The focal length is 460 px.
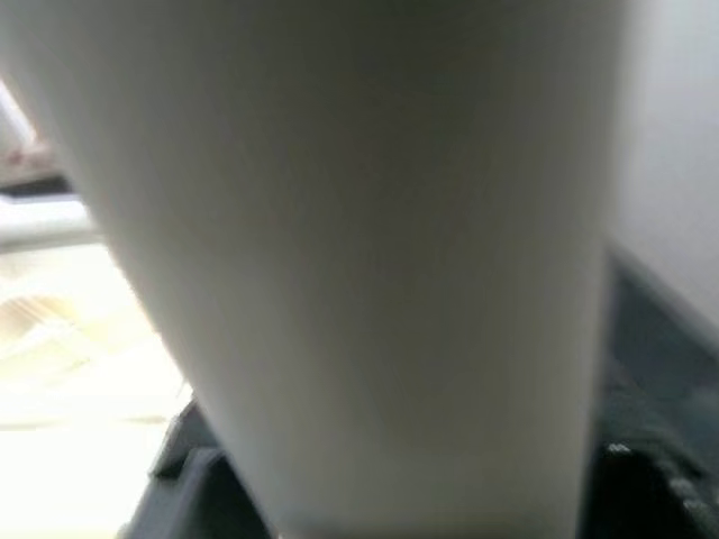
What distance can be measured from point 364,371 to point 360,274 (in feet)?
0.04

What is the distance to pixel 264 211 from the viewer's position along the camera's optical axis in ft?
0.13

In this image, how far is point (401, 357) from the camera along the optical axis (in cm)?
4.5

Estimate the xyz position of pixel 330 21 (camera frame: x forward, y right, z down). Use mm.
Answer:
(31, -2, -17)

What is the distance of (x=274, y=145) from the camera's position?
36 mm

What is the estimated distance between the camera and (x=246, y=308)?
4.6 centimetres

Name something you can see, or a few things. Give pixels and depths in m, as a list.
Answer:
- leg [361, 258]: 0.040 m

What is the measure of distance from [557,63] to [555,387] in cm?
3.5

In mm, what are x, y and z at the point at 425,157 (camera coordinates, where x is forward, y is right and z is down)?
(35, 5, -8)

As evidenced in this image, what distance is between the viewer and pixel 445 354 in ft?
0.15

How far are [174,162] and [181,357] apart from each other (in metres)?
0.03

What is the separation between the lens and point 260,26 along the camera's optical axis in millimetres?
32

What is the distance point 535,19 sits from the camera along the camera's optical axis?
1.23 inches

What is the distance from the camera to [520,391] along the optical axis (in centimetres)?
4.9
